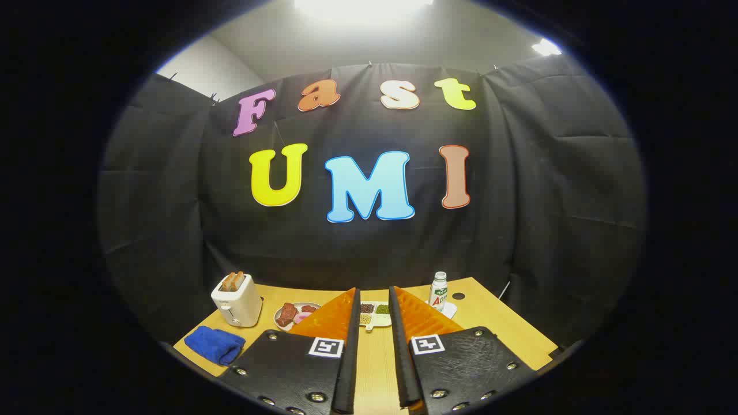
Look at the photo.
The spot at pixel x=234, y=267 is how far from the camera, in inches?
28.1 inches.
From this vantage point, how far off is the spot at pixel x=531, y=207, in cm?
61.6 centimetres.
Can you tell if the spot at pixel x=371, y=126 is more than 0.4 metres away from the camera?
Yes.
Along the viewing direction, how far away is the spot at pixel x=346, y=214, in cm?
68.6 centimetres.
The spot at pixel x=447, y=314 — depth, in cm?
49.7 centimetres.
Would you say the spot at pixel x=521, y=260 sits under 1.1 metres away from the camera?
Yes.
